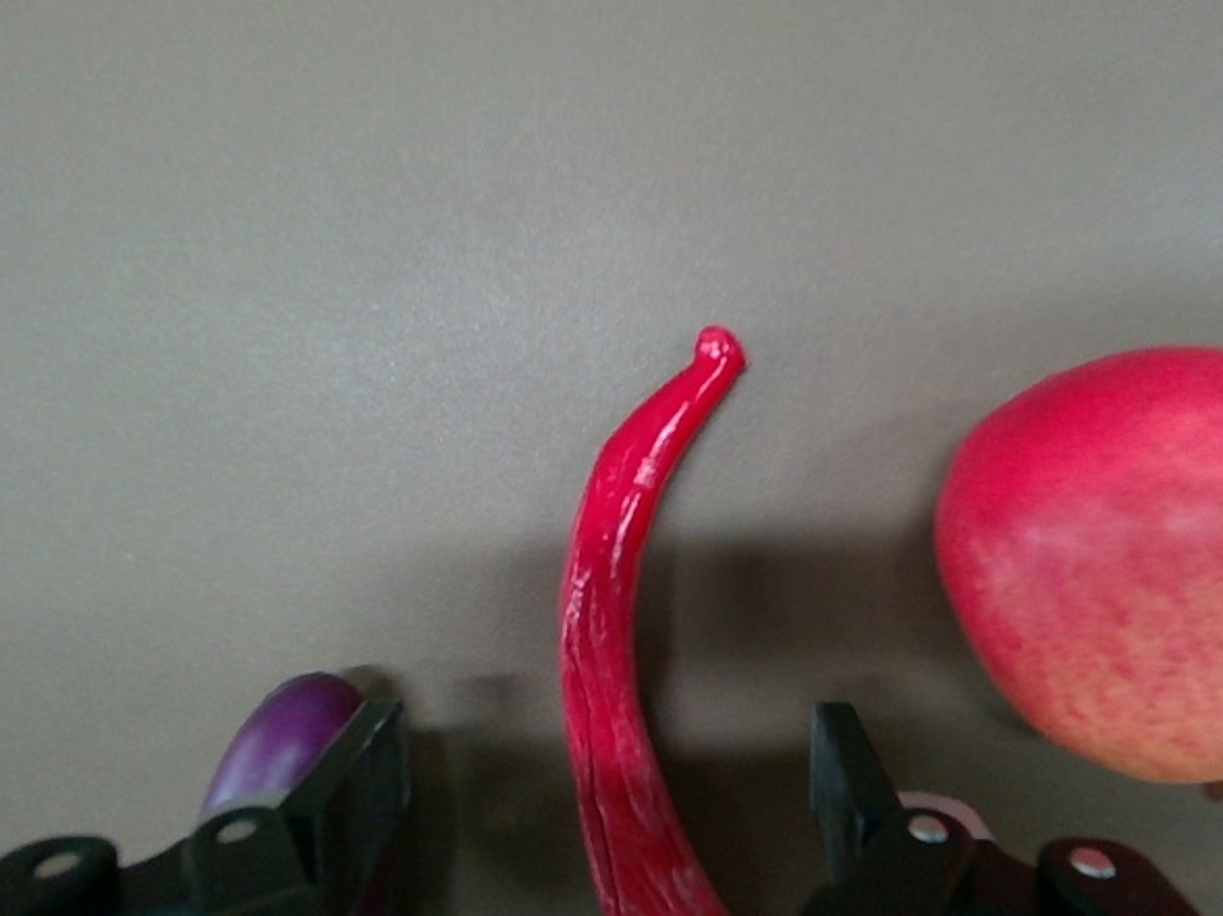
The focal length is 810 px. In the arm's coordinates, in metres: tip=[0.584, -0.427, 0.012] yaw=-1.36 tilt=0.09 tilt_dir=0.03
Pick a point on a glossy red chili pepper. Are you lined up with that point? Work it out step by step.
Glossy red chili pepper: at (646, 869)
Spot straight below the gripper: (611, 718)
Error right in the image ≈ 0.006 m
Error up in the image ≈ -0.032 m
Image right, in the arm's axes = (cos(yaw), sin(yaw)) = (cos(-1.36), sin(-1.36)) = (0.209, -0.978)
Image up, in the arm's axes = (-sin(yaw), cos(yaw)) = (0.978, 0.209)
Move = error right * image right + error up * image up = 0.006 * (0.209, -0.978) + (-0.032) * (0.978, 0.209) = (-0.030, -0.013) m
Goal = tip + move = (0.584, -0.427) + (-0.030, -0.013) = (0.554, -0.440) m
Distance to move = sqrt((-0.030)^2 + (-0.013)^2) = 0.033 m
Lined up (within 0.02 m)? 0.033 >= 0.02, so no
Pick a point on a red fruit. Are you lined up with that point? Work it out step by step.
Red fruit: at (1126, 516)
Spot straight below the gripper: (611, 718)
Error right in the image ≈ 0.085 m
Error up in the image ≈ 0.047 m
Image right, in the arm's axes = (cos(yaw), sin(yaw)) = (cos(-1.36), sin(-1.36)) = (0.209, -0.978)
Image up, in the arm's axes = (-sin(yaw), cos(yaw)) = (0.978, 0.209)
Move = error right * image right + error up * image up = 0.085 * (0.209, -0.978) + 0.047 * (0.978, 0.209) = (0.064, -0.073) m
Goal = tip + move = (0.584, -0.427) + (0.064, -0.073) = (0.648, -0.500) m
Distance to move = sqrt(0.064^2 + (-0.073)^2) = 0.097 m
Lined up (within 0.02 m)? 0.097 >= 0.02, so no
